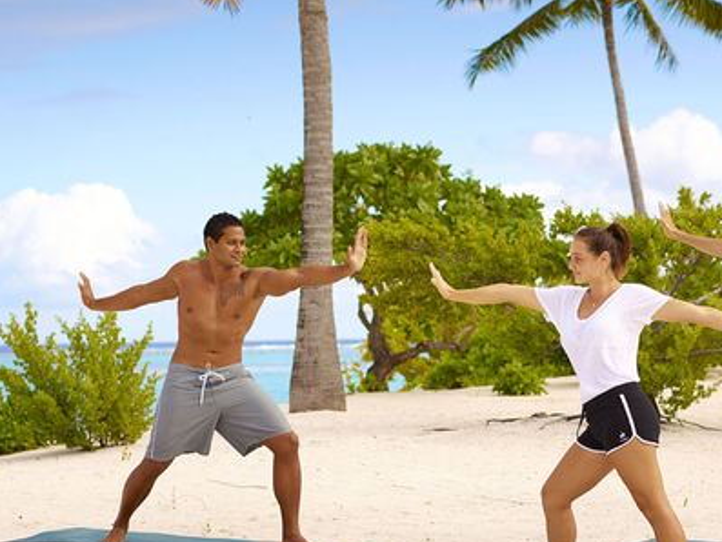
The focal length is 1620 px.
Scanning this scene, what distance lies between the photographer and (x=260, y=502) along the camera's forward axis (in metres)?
12.0

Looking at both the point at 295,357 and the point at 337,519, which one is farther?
the point at 295,357

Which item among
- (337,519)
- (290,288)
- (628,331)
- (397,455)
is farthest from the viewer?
(397,455)

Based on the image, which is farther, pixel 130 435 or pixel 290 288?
pixel 130 435

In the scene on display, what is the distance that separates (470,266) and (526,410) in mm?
1891

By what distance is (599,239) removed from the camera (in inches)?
272

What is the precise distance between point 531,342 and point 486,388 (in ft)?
21.3

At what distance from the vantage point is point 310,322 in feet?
63.8

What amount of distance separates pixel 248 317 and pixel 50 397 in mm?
6911

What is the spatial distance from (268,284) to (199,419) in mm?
853

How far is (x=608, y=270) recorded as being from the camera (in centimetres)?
693

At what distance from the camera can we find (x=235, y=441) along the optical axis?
9.30m

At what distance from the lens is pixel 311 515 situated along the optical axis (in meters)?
11.3

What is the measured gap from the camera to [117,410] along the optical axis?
15.8 metres

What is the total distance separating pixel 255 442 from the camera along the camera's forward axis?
9.21 m

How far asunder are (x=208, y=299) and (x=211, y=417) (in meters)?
0.67

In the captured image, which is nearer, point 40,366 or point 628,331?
point 628,331

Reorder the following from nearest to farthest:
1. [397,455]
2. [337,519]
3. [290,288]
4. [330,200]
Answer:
1. [290,288]
2. [337,519]
3. [397,455]
4. [330,200]

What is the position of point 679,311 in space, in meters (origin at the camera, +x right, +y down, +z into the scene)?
(1.38, 0.18, 6.97)

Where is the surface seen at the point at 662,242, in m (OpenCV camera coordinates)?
(3.20, -0.30, 17.09)

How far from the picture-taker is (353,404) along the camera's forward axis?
20944mm

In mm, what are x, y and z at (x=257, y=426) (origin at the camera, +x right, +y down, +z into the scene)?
(-579, 871, 9147)

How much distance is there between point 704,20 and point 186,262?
27.2m
